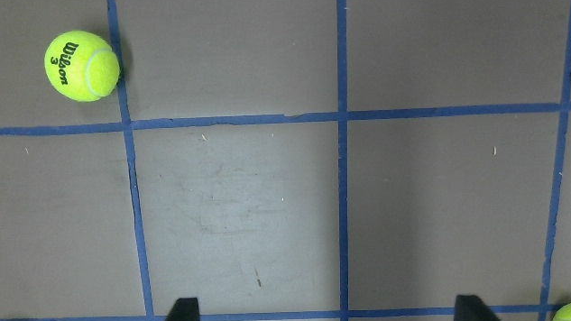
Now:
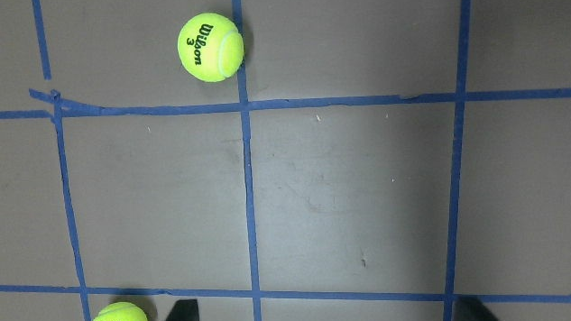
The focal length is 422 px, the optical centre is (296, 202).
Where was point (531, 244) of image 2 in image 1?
[419, 258]
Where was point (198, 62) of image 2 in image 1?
[65, 82]
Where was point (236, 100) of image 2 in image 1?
[118, 120]
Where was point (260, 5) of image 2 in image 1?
[137, 23]
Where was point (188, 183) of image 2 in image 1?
[72, 206]
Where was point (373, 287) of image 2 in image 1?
[271, 306]
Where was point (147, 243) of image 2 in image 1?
[31, 271]
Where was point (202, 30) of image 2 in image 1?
[66, 49]
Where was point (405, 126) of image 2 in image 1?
[291, 145]
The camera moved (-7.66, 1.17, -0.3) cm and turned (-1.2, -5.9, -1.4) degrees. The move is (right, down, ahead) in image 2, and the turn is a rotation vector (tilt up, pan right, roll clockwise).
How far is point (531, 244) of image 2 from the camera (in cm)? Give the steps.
In image 1: (419, 258)
Lens distortion: small
Corrected for the turn = (419, 258) rotated by (1.2, 5.9, 1.4) degrees = (466, 255)
Parallax in x = 466 - 531 = -65 px
Pixels from centre = 466 - 296 = 170 px
Depth = (focal length * move right - pixels from centre * move ahead) / parallax = (422 * (-7.66) - 170 * (-0.3)) / (-65) = (-3232.52 - (-51)) / (-65) = -3181.52 / (-65) = 48.9 cm
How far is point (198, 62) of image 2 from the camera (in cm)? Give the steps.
In image 1: (65, 82)
Lens distortion: small
Corrected for the turn = (65, 82) rotated by (1.2, 5.9, 1.4) degrees = (120, 74)
Parallax in x = 120 - 198 = -78 px
Pixels from centre = 120 - 296 = -176 px
Depth = (focal length * move right - pixels from centre * move ahead) / parallax = (422 * (-7.66) - (-176) * (-0.3)) / (-78) = (-3232.52 - 52.8) / (-78) = -3285.32 / (-78) = 42.1 cm
